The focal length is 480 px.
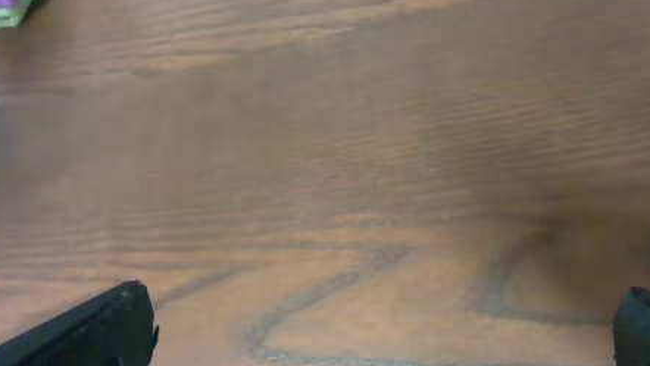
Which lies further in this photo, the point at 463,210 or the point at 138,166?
the point at 138,166

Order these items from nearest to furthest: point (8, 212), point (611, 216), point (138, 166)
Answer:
point (611, 216), point (138, 166), point (8, 212)

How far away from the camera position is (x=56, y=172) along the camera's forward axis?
0.412 meters

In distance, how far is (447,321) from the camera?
254mm

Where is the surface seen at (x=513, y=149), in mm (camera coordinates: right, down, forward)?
(114, -20, 277)

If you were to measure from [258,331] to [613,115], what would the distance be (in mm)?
245

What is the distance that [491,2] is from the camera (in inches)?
12.84

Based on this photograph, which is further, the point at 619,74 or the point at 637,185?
the point at 619,74

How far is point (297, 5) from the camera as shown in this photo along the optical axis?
0.396 metres

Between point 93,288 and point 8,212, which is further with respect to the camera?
point 8,212

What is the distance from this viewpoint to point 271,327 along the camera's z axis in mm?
290

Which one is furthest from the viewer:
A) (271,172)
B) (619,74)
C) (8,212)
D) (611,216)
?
(8,212)

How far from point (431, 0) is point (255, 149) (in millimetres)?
172

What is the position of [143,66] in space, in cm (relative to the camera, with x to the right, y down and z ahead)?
(-15.8, -10.3, 43.1)

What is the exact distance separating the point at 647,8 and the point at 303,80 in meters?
0.241

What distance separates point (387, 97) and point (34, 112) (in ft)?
1.089

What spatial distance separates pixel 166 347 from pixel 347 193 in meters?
0.144

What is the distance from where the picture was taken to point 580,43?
288 millimetres

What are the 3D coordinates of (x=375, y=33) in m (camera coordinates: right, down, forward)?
(0.039, -0.114, 0.353)

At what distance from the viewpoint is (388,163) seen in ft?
0.998

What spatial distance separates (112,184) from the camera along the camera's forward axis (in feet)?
1.261

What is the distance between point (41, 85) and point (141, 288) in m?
0.449

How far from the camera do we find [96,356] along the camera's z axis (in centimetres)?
8.5
